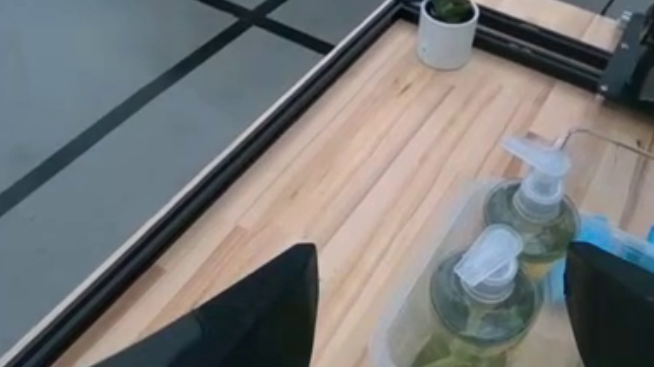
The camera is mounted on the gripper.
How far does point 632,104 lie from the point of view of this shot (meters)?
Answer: 0.675
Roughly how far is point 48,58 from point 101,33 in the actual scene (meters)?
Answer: 0.214
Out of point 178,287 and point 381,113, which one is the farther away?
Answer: point 381,113
